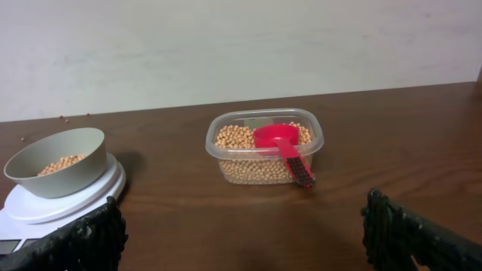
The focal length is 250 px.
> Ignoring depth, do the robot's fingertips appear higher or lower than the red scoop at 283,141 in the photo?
Lower.
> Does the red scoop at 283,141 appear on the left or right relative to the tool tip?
Right.
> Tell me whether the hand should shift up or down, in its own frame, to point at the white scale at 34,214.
Down.
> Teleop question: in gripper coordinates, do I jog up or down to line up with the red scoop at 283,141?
Down.
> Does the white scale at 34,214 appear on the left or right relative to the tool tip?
Left.
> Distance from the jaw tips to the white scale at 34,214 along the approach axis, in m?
Approx. 0.157 metres.
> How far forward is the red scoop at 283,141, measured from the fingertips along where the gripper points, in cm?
Approx. 20.6 centimetres.
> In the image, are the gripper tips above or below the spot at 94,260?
Above.
